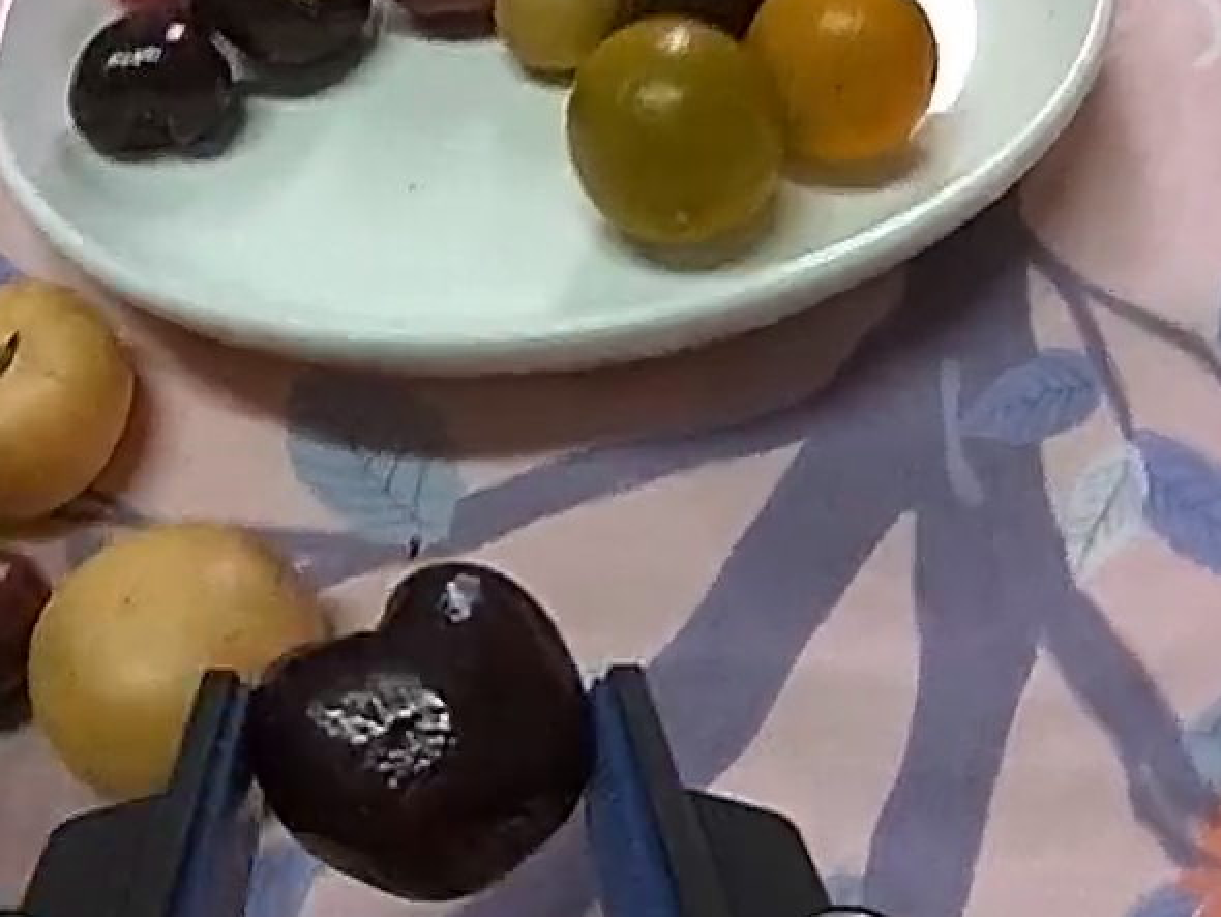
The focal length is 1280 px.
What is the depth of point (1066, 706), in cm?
16.5
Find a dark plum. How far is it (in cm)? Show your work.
Position in the image: (419, 758)
Opposite edges: (293, 838), (567, 649)
Size in pixels = sqrt((567 - 293)^2 + (838 - 649)^2) = 333 px
Physical size ≈ 3.2 cm
Depth = focal length * physical size / size in pixels = 1280 * 3.2 / 333 = 12.3 cm
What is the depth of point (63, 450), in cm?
21.7
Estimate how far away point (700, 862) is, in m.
0.089
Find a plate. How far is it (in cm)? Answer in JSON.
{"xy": [450, 278], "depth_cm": 23.9}
